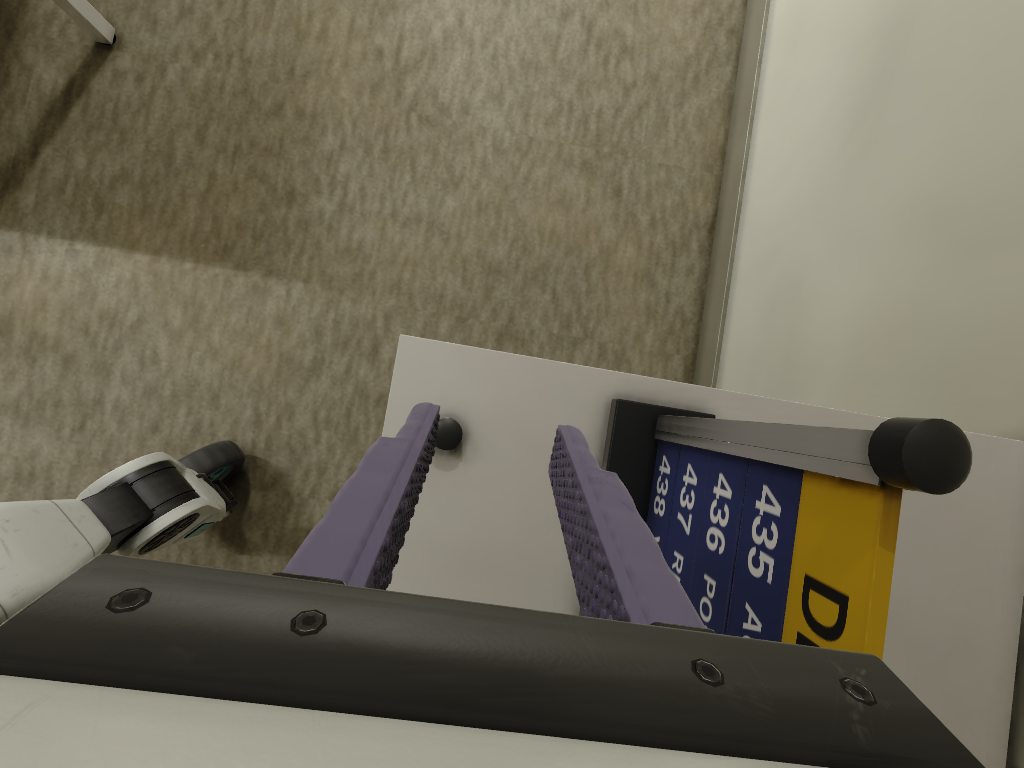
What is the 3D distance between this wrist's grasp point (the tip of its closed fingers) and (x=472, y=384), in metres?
0.200

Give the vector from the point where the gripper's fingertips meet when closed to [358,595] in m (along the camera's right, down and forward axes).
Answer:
(-0.016, 0.008, -0.136)

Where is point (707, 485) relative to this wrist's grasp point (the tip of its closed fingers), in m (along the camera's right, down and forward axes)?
(0.137, 0.042, 0.097)

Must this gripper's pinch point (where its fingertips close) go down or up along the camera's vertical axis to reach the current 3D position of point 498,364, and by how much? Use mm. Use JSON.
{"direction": "up", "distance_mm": 42}

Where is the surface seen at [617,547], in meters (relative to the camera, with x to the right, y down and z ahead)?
(0.027, 0.041, 0.116)

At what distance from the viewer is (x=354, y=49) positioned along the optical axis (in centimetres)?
116.0

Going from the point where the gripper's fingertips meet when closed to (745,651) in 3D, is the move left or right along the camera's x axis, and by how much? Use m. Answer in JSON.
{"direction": "right", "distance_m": 0.045}

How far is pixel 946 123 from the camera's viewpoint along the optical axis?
2.014 feet

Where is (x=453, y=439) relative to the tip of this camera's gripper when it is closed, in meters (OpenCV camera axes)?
(-0.042, 0.022, 0.177)

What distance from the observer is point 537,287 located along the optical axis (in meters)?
1.173

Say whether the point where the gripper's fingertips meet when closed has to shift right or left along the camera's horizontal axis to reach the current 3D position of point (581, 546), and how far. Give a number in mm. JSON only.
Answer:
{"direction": "right", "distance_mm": 28}

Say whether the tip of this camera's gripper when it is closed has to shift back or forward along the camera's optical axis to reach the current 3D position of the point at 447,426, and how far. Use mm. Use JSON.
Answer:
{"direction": "forward", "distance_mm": 177}

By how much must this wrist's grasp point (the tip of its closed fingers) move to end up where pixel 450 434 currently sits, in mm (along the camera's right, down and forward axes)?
(-44, 17, 177)

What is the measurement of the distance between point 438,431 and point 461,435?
0.064 feet

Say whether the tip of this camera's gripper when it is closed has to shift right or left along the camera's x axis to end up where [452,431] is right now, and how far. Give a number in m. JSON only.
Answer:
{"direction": "left", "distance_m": 0.042}

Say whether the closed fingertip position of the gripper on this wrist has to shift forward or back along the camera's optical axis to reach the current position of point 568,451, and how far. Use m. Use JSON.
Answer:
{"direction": "back", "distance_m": 0.031}

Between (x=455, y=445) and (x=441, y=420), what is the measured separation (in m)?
0.024

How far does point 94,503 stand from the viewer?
58.9 centimetres

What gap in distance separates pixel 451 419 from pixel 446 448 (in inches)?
0.97

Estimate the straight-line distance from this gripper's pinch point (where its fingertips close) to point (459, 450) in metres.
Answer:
0.200
